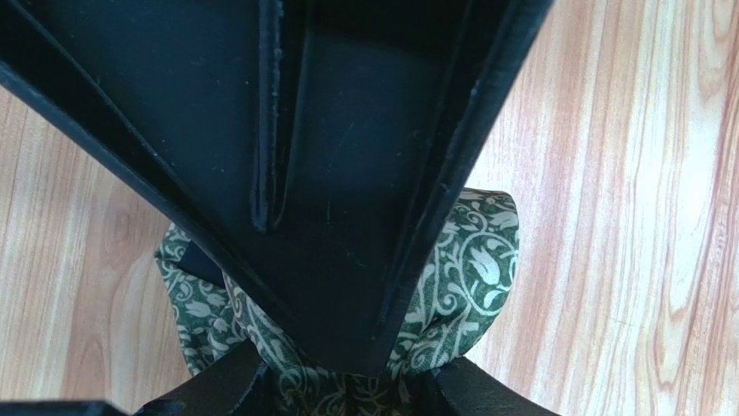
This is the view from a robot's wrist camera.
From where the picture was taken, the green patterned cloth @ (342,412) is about 11.1 centimetres away.
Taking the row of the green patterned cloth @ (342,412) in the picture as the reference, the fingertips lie above it.
